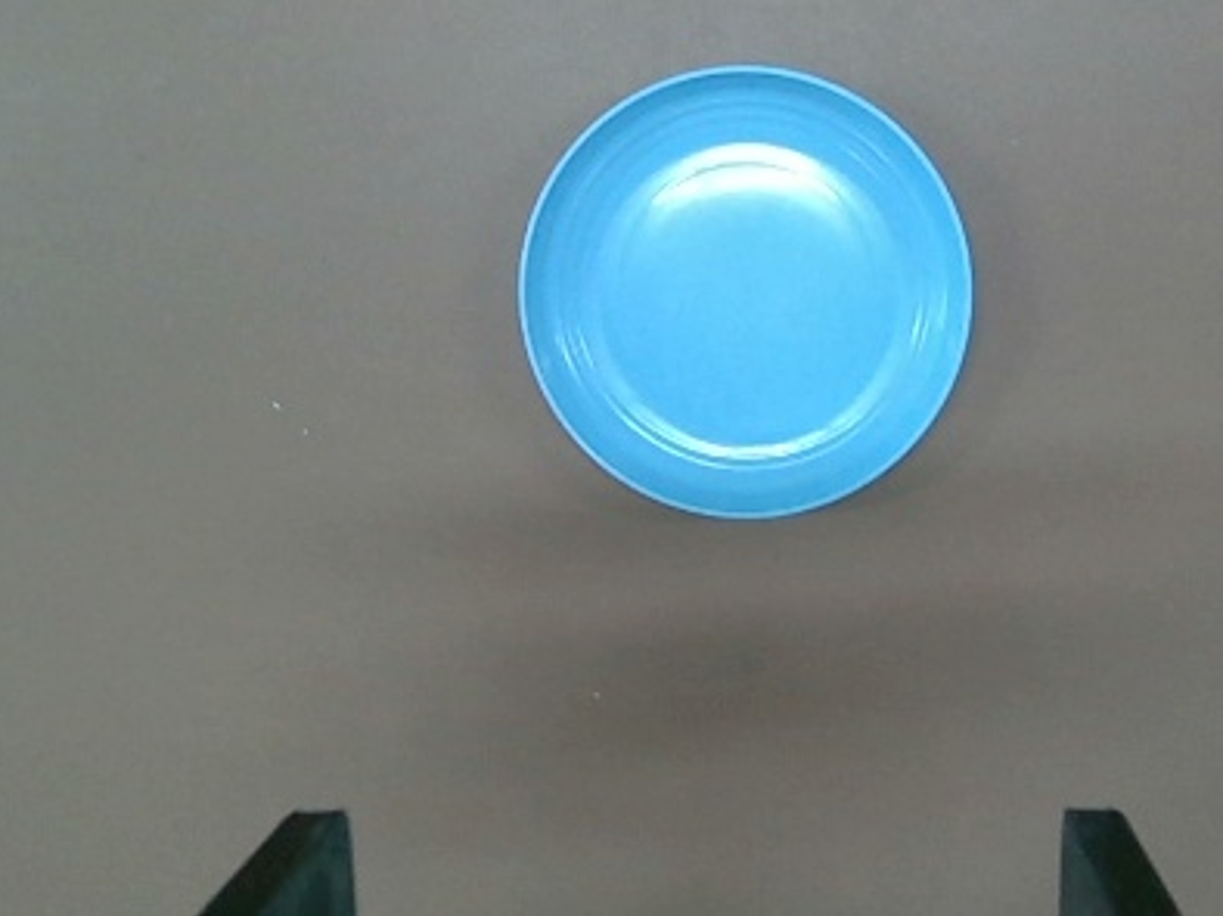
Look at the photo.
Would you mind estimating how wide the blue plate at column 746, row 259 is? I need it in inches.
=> Roughly 7.7 in
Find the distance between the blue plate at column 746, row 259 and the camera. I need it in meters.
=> Roughly 0.539 m
